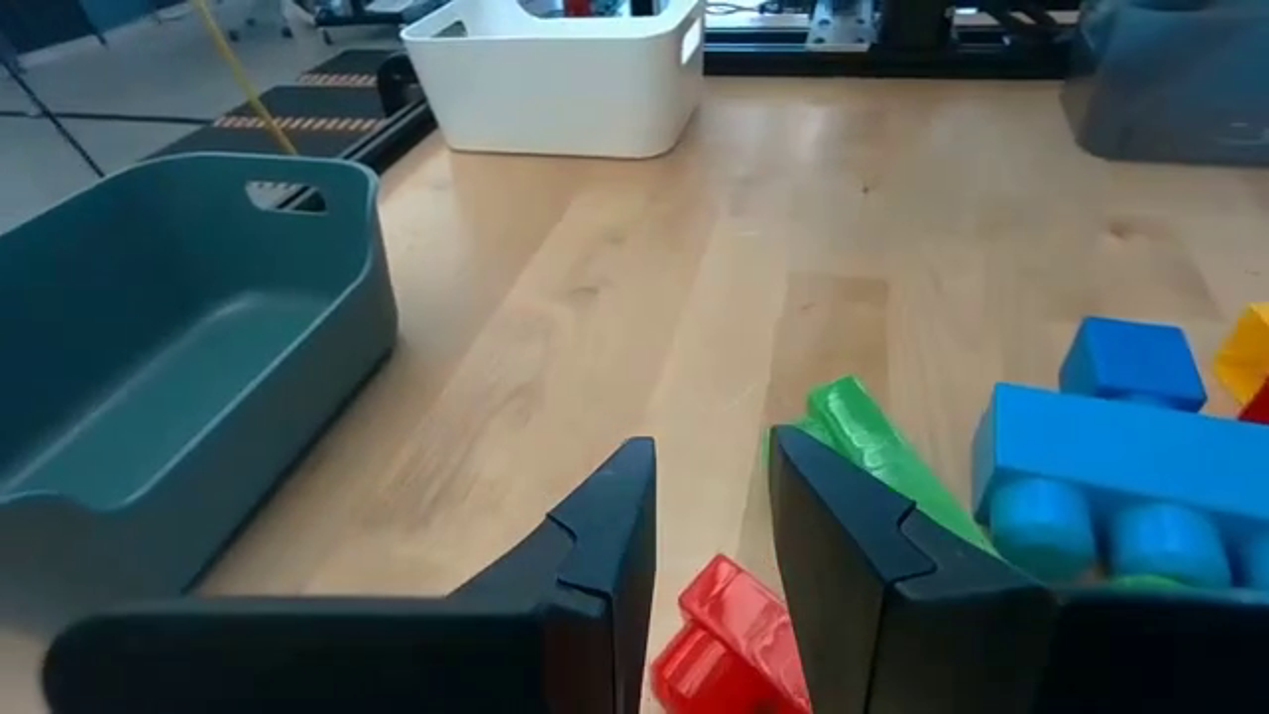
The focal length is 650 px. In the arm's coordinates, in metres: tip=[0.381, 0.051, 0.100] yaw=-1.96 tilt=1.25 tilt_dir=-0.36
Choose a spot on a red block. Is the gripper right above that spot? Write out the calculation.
Red block: at (728, 665)
Where the gripper would land: (705, 686)
Offset right in the picture: about 0.006 m
Offset up in the picture: about 0.004 m
Picture right, in the arm's axes = (cos(yaw), sin(yaw)) = (cos(-1.96), sin(-1.96)) = (-0.379, -0.925)
Picture up, in the arm's axes = (-sin(yaw), cos(yaw)) = (0.925, -0.379)
Move = offset right * picture right + offset up * picture up = 0.006 * (-0.379, -0.925) + 0.004 * (0.925, -0.379) = (0.001, -0.007) m
New position = tip + move = (0.381, 0.051) + (0.001, -0.007) = (0.382, 0.044) m
Distance to move = sqrt(0.001^2 + (-0.007)^2) = 0.007 m
Lined up (within 0.02 m)? 0.007 < 0.02, so yes
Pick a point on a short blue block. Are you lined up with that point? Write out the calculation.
Short blue block: at (1131, 359)
Where the gripper would land: (705, 686)
Offset right in the picture: about 0.155 m
Offset up in the picture: about 0.100 m
Picture right, in the arm's axes = (cos(yaw), sin(yaw)) = (cos(-1.96), sin(-1.96)) = (-0.379, -0.925)
Picture up, in the arm's axes = (-sin(yaw), cos(yaw)) = (0.925, -0.379)
Move = offset right * picture right + offset up * picture up = 0.155 * (-0.379, -0.925) + 0.100 * (0.925, -0.379) = (0.034, -0.181) m
New position = tip + move = (0.381, 0.051) + (0.034, -0.181) = (0.415, -0.130) m
Distance to move = sqrt(0.034^2 + (-0.181)^2) = 0.184 m
Lined up (within 0.02 m)? 0.184 >= 0.02, so no
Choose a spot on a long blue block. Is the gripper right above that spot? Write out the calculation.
Long blue block: at (1139, 476)
Where the gripper would land: (705, 686)
Offset right in the picture: about 0.130 m
Offset up in the picture: about 0.051 m
Picture right, in the arm's axes = (cos(yaw), sin(yaw)) = (cos(-1.96), sin(-1.96)) = (-0.379, -0.925)
Picture up, in the arm's axes = (-sin(yaw), cos(yaw)) = (0.925, -0.379)
Move = offset right * picture right + offset up * picture up = 0.130 * (-0.379, -0.925) + 0.051 * (0.925, -0.379) = (-0.002, -0.140) m
New position = tip + move = (0.381, 0.051) + (-0.002, -0.140) = (0.379, -0.089) m
Distance to move = sqrt((-0.002)^2 + (-0.140)^2) = 0.140 m
Lined up (within 0.02 m)? 0.140 >= 0.02, so no
